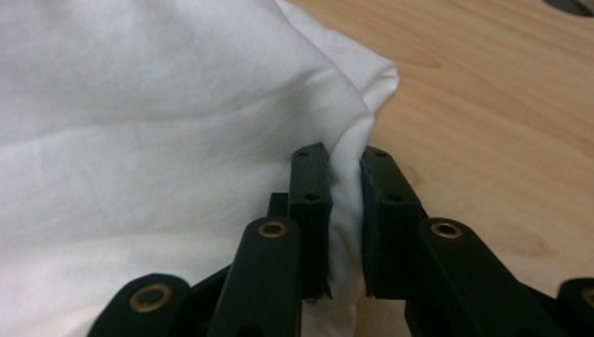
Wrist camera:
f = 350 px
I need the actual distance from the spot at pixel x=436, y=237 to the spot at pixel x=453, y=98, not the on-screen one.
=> Estimated: 10.9 centimetres.
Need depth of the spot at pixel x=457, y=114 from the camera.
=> It's about 15.2 centimetres away.
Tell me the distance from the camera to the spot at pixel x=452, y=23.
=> Estimated at 18.1 centimetres.
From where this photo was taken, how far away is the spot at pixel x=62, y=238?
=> 9.8 centimetres.
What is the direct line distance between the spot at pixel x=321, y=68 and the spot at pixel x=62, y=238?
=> About 9.6 centimetres, straight-line.
